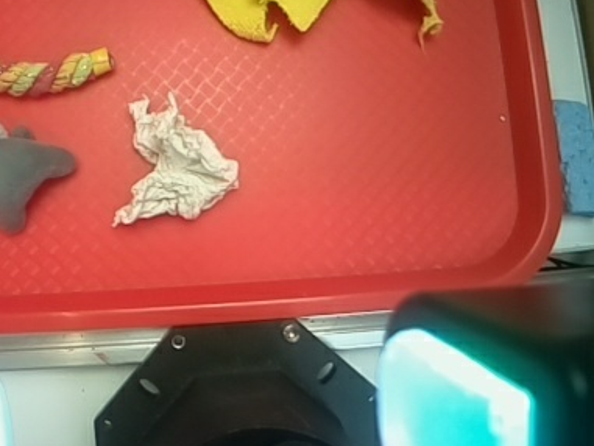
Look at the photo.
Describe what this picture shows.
A red tray seen from above holds a crumpled white wad, a twisted multicoloured stick, a grey object and some yellow pieces, with black gripper parts along the bottom edge.
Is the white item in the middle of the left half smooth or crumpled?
It is crumpled.
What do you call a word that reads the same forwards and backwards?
A palindrome
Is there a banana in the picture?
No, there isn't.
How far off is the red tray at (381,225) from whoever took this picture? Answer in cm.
29.9
